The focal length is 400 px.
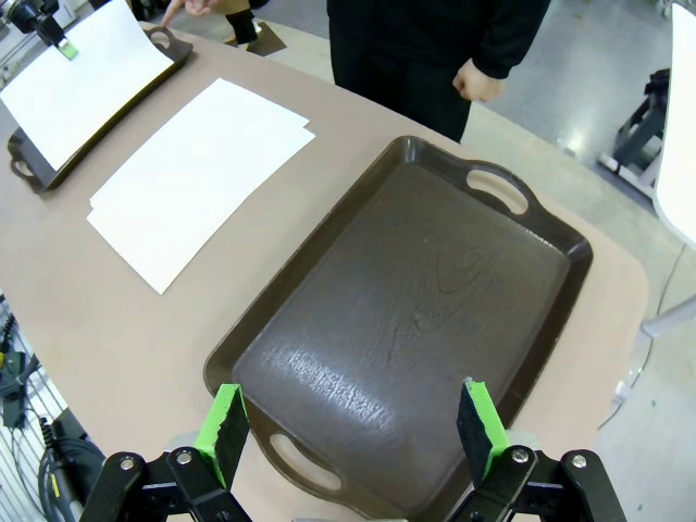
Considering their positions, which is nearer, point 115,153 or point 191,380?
point 191,380

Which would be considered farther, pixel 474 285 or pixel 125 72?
pixel 125 72

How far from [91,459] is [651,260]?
5.480ft

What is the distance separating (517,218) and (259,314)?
11.27 inches

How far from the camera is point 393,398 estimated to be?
34.3cm

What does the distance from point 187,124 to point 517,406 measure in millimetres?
530

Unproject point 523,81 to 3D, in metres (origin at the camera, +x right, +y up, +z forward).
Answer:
(0.832, 0.876, 1.521)

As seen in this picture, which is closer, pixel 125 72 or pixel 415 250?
pixel 415 250

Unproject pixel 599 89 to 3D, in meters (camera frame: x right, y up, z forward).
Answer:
(1.221, 0.868, 1.438)

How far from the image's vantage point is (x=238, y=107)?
19.77 inches

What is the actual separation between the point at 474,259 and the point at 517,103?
144.4 centimetres

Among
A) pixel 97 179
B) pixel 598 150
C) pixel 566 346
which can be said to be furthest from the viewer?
pixel 598 150

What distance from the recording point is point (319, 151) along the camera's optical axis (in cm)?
45.3

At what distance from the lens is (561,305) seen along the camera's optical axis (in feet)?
1.174

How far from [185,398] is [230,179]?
0.834 feet

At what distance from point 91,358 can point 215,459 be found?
38.4 cm

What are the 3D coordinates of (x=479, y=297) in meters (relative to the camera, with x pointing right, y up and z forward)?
(0.135, -0.023, 0.370)

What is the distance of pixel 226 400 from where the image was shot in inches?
4.66

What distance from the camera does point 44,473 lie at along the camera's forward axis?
0.352 m

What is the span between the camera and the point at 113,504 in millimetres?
68

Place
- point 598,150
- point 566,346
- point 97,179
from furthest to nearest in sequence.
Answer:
point 598,150
point 97,179
point 566,346

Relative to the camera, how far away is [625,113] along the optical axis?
1369 mm

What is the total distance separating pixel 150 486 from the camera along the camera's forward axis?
0.081m
